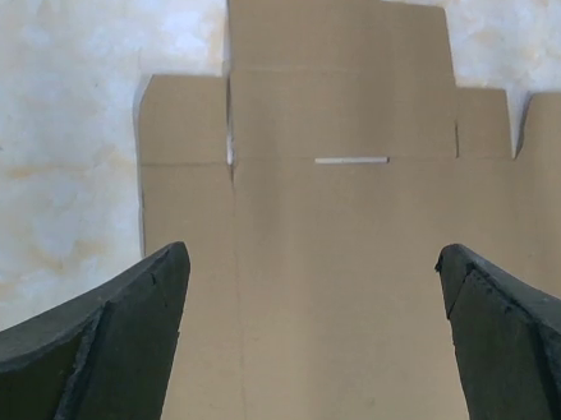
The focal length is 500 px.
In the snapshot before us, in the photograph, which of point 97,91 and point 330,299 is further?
point 330,299

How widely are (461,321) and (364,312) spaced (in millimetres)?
240

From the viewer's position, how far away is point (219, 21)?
34.5 cm

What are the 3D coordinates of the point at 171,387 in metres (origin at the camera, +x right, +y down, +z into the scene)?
(-0.069, 0.113, 0.327)

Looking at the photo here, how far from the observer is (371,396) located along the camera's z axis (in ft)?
1.190

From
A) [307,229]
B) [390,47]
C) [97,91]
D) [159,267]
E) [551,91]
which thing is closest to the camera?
[159,267]

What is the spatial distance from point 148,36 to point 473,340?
291 mm

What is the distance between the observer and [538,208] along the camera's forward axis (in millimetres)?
411

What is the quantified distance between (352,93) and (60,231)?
0.220m

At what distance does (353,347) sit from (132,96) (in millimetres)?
231

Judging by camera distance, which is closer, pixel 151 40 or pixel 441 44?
pixel 151 40

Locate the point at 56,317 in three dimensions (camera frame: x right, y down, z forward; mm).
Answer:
(-41, 20, 96)

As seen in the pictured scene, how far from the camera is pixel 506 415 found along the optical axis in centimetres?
9.8

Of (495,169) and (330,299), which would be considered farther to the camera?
(495,169)

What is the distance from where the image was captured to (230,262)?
0.340 m

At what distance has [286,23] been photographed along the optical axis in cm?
35.8

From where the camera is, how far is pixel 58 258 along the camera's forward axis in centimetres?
31.3

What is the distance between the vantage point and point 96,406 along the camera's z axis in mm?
92

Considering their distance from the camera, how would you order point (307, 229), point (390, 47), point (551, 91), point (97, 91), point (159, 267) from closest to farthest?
1. point (159, 267)
2. point (97, 91)
3. point (307, 229)
4. point (390, 47)
5. point (551, 91)

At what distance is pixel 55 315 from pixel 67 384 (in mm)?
19

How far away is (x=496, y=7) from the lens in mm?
410

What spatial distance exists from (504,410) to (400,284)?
277 mm

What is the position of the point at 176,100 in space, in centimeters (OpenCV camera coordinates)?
(-6.8, -7.3, 33.5)
